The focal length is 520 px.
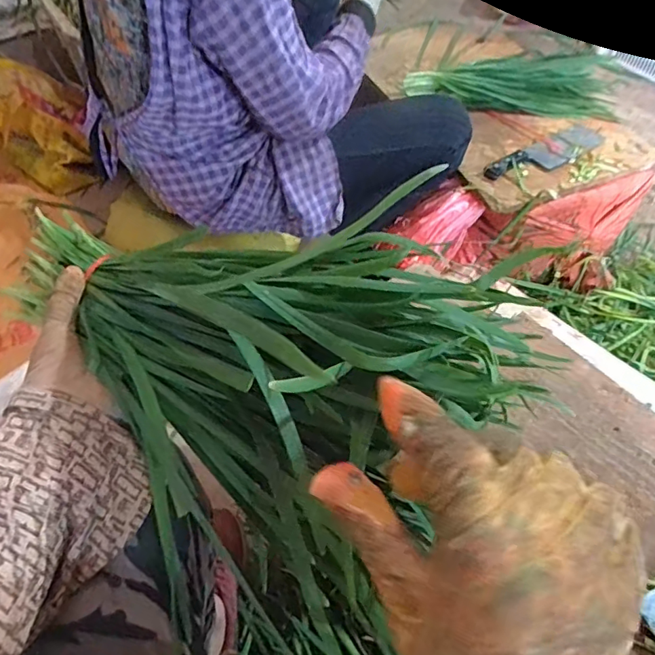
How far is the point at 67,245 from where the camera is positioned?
45.4cm

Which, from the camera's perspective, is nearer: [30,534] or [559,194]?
[30,534]

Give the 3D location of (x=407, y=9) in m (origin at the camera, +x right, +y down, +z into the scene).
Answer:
(0.314, -1.244, 2.015)

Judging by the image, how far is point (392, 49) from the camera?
1248mm

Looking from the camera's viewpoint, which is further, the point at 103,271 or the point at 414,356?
the point at 103,271

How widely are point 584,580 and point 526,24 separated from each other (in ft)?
7.698

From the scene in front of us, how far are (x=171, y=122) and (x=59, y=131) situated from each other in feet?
2.445

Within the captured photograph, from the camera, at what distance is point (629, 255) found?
1199 mm

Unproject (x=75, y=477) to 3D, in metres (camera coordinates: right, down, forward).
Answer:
(-0.169, 0.101, 0.345)

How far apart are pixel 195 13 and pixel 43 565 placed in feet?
1.868

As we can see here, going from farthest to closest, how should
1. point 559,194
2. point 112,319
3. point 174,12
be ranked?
point 559,194 > point 174,12 > point 112,319

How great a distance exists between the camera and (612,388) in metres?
0.668

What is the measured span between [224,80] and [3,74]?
102.8 cm

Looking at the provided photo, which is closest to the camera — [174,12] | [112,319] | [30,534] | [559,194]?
[30,534]

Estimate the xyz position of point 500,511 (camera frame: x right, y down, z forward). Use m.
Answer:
(0.057, 0.061, 0.170)

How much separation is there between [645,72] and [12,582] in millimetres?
2112

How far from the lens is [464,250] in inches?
38.78

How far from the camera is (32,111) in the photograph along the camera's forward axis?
4.129 ft

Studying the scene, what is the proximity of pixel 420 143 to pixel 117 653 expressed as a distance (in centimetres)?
79.7

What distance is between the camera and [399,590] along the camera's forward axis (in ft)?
0.635

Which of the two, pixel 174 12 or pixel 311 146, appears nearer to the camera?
pixel 174 12

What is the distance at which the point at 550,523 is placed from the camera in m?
0.174

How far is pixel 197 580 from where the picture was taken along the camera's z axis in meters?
0.423
